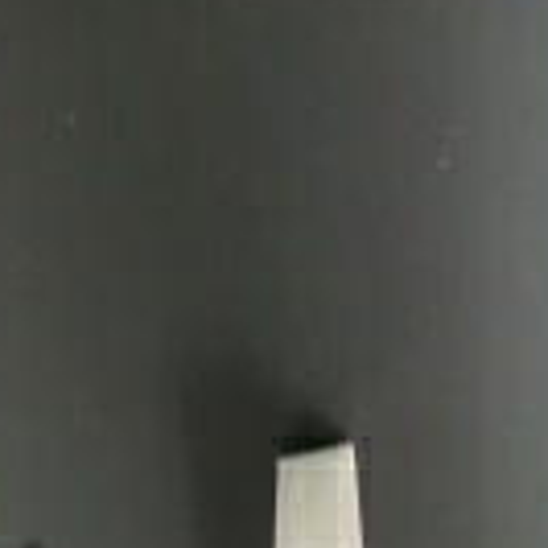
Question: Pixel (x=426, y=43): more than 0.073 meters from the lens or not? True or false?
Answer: True.

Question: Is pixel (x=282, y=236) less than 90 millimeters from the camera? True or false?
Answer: False.

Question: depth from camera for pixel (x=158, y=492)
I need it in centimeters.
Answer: It's about 18.3 centimeters away.

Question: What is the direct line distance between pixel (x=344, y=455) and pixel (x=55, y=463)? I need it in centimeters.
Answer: They're about 8.0 centimeters apart.

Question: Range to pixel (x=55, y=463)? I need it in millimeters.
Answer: Depth: 183 millimeters.

